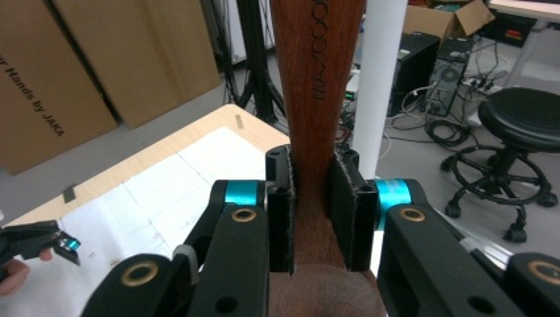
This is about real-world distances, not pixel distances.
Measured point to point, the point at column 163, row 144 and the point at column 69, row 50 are 1.3m apart.
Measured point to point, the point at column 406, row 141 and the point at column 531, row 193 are 0.6m apart.
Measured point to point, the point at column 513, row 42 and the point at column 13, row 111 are 3.5m apart.
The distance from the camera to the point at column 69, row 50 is 1.5m.
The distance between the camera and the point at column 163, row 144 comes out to 0.7m.
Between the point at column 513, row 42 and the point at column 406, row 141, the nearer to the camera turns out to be the point at column 406, row 141.
